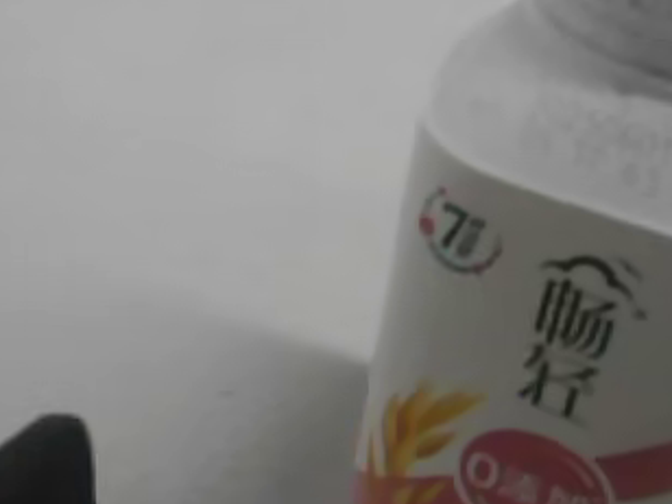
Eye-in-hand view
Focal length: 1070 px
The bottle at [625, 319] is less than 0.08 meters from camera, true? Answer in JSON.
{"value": false}

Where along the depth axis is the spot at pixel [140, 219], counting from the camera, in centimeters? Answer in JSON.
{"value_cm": 26.9}

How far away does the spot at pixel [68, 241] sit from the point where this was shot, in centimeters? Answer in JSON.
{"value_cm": 25.8}

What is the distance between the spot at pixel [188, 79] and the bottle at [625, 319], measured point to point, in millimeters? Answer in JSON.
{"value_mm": 203}

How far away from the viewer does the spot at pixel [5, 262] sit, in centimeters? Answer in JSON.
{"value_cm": 24.9}

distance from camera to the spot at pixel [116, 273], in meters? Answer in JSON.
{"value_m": 0.252}

